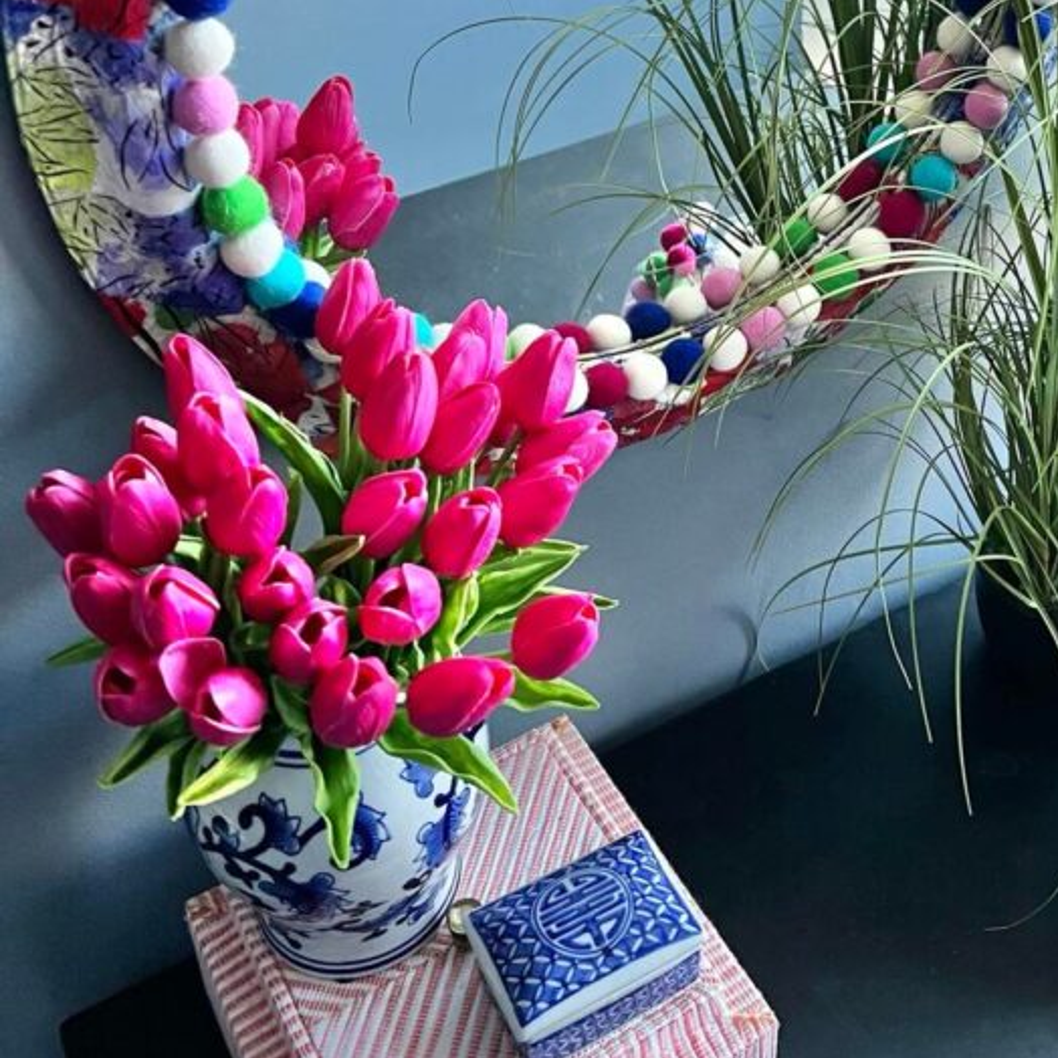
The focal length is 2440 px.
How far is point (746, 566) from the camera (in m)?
1.385
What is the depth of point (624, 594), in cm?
132.9
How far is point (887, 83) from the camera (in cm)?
123.5
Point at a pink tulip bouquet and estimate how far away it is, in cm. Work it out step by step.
Position in the image: (334, 558)
Edges: (93, 683), (602, 418)
Span in the image = sqrt((602 - 93)^2 + (683 - 418)^2) = 574 px
Physical span: about 22.7 cm
Distance = focal length * physical span / span in the image = 2440 * 22.7 / 574 = 96.5 cm
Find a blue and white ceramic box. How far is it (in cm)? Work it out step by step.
Position in the image: (586, 947)
Edges: (501, 1008), (677, 885)
Span in the image = sqrt((677 - 501)^2 + (1008 - 885)^2) = 215 px
Physical span: about 9.9 cm
Distance = focal length * physical span / span in the image = 2440 * 9.9 / 215 = 112.4 cm
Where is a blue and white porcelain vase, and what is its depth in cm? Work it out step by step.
Position in the image: (324, 891)
Edges: (204, 859), (455, 863)
Span in the image = sqrt((455 - 204)^2 + (863 - 859)^2) = 251 px
Physical span: about 10.8 cm
Distance = focal length * physical span / span in the image = 2440 * 10.8 / 251 = 105.0 cm
